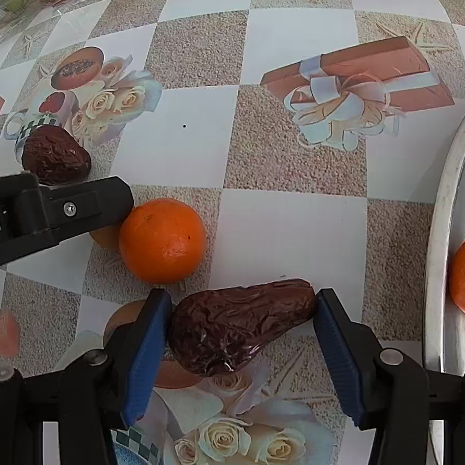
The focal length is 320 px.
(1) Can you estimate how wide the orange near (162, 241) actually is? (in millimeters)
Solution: Roughly 34 millimeters
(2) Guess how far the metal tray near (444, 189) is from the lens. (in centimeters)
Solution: Roughly 9.5 centimeters
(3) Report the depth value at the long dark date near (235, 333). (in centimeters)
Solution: Roughly 9.9 centimeters
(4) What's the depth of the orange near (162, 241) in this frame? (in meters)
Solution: Roughly 0.115 meters
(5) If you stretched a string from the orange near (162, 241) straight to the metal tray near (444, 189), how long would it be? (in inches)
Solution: Roughly 4.1 inches
